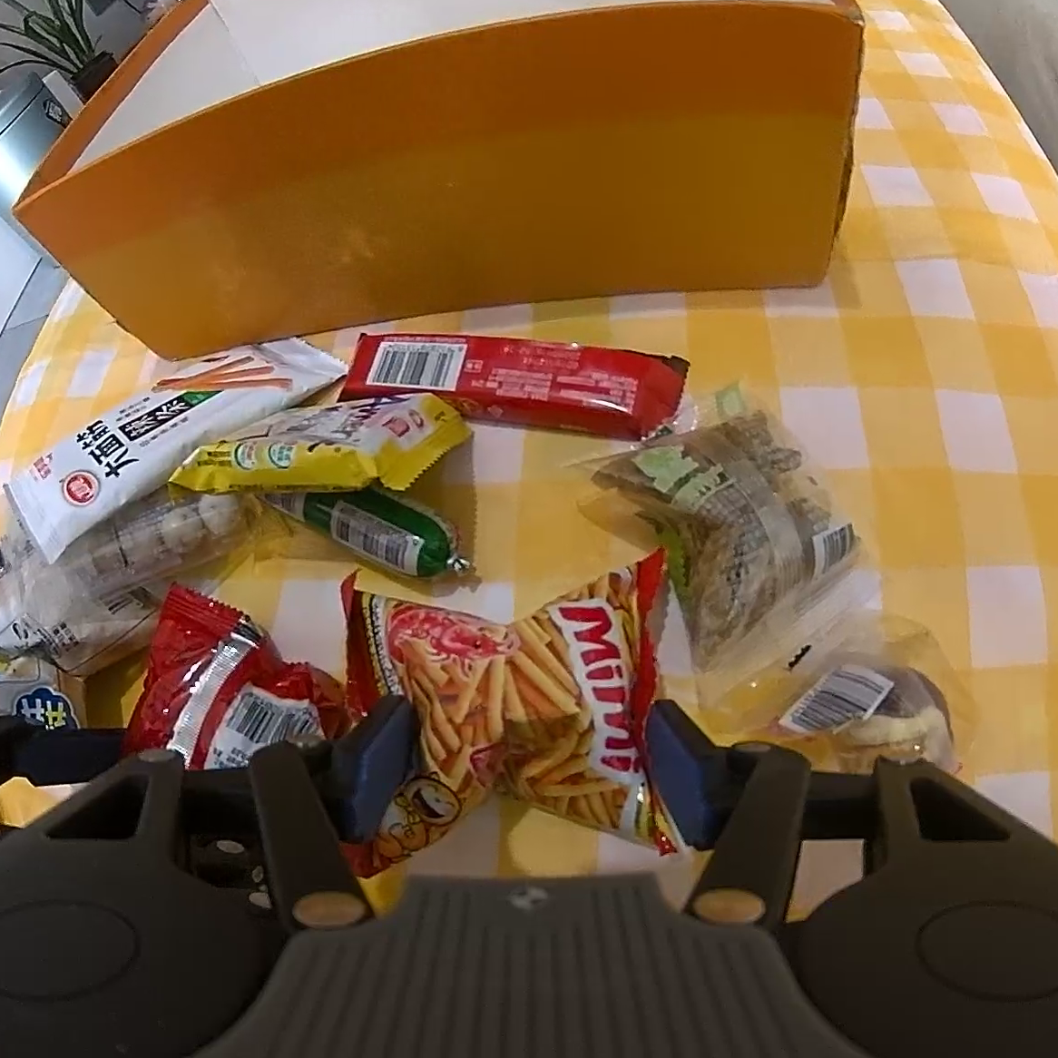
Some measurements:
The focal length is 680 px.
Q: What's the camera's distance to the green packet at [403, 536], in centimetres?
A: Close to 19.3 centimetres.
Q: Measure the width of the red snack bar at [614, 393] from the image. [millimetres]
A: Close to 28 millimetres.
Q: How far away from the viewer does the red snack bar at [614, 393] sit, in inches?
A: Approximately 8.0 inches.
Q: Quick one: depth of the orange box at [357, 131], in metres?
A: Estimated at 0.164 metres.
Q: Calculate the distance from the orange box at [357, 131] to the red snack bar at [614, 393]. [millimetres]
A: I'd say 112 millimetres.
